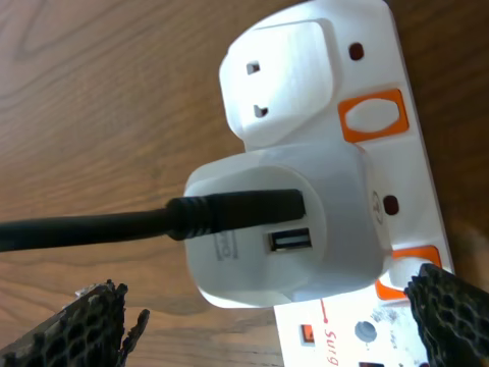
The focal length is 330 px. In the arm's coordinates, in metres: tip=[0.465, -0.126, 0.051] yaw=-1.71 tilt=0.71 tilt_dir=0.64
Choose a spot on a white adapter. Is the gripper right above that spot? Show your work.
White adapter: pixel (314, 258)
Going straight down, the gripper lands at: (259, 301)
Error right in the picture ≈ 0.017 m
Error up in the picture ≈ 0.014 m
Picture right, in the arm's axes = (cos(yaw), sin(yaw)) = (cos(-1.71), sin(-1.71)) = (-0.139, -0.990)
Picture up, in the arm's axes = (-sin(yaw), cos(yaw)) = (0.990, -0.139)
Move = error right · picture right + error up · picture up = 0.017 · (-0.139, -0.990) + 0.014 · (0.990, -0.139) = (0.011, -0.019) m
Target = tip + move = (0.465, -0.126) + (0.011, -0.019) = (0.476, -0.145) m
Distance to move = √(0.011² + (-0.019)²) = 0.022 m
Lined up (within 0.02 m)? 0.022 ≥ 0.02, so no
